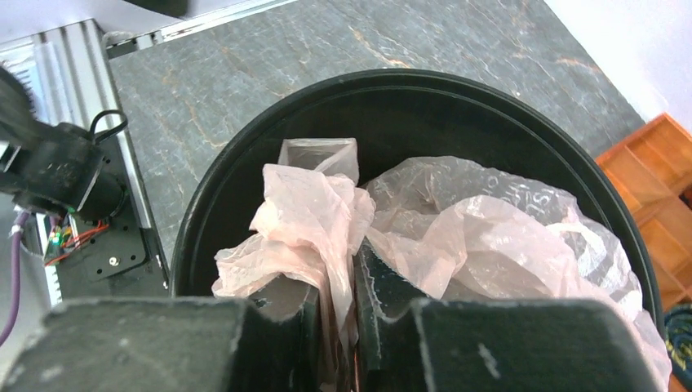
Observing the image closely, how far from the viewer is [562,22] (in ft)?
1.919

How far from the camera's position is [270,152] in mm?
206

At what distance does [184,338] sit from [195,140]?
0.505 meters

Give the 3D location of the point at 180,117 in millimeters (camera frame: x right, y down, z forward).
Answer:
(-233, -114, 501)

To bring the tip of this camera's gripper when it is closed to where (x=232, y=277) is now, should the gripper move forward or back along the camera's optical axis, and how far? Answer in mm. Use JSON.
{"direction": "back", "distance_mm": 36}

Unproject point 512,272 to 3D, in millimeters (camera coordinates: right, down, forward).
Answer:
(74, 33, 154)

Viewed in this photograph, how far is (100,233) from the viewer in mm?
431

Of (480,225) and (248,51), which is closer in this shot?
(480,225)

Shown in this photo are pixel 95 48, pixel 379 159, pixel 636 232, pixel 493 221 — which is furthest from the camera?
pixel 95 48

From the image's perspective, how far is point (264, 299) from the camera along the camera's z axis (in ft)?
0.253

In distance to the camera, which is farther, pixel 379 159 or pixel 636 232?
pixel 379 159

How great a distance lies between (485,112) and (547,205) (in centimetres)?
6.5

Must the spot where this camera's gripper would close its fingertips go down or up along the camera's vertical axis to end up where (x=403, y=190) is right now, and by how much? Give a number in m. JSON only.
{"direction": "up", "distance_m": 0.021}

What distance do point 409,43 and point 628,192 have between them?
1.248ft

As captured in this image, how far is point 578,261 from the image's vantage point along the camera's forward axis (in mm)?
172

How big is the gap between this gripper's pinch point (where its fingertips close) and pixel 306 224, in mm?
41

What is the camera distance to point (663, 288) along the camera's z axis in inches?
16.21

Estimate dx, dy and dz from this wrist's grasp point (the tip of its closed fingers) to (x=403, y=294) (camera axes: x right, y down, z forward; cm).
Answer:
(1.5, 0.5, -6.9)

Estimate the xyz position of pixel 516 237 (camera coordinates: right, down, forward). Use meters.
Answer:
(0.077, 0.018, 0.157)

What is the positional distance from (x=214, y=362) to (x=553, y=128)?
217 millimetres

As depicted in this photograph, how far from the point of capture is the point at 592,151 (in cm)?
50.4

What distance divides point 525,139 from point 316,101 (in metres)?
0.128

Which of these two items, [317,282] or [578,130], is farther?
[578,130]

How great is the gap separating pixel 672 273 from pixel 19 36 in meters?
0.974

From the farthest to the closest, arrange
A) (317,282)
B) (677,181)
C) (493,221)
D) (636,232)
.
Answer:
(677,181) → (636,232) → (493,221) → (317,282)

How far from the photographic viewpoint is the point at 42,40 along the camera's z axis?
1.756 feet

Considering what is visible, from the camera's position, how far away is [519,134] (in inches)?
8.37
